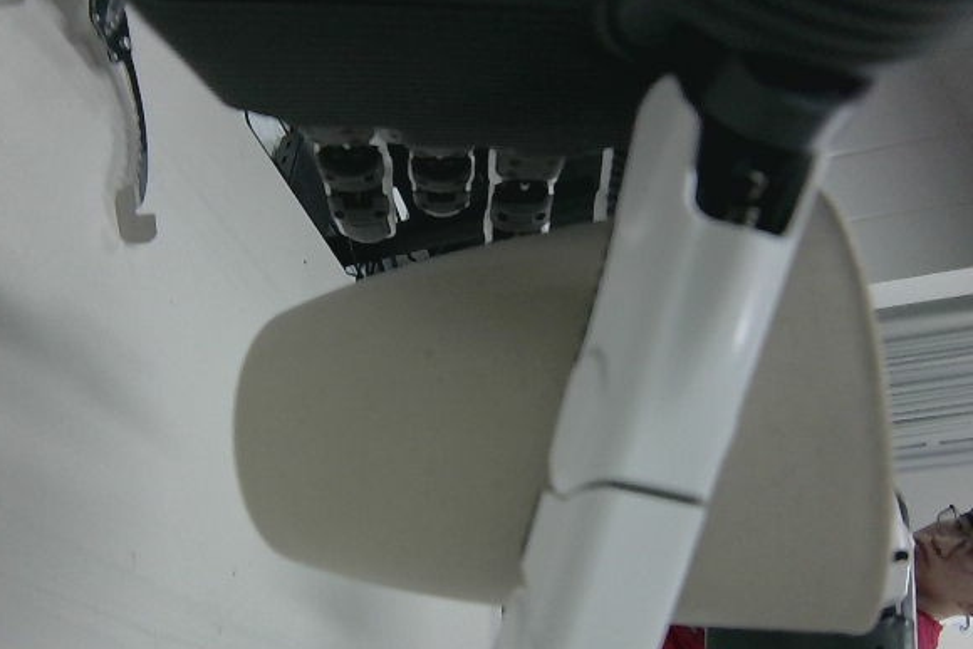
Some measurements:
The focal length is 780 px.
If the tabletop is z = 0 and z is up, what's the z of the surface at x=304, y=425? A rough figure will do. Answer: 9in
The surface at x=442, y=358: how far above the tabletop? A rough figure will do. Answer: 10in
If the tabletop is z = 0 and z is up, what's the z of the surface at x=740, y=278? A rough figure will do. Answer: 11in
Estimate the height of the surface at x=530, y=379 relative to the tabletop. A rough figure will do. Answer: 10in
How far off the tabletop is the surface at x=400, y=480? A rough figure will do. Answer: 9in
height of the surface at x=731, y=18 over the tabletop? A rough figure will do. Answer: 11in
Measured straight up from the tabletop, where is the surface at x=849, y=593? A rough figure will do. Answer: 12in
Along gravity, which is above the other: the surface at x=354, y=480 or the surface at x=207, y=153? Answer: The surface at x=354, y=480
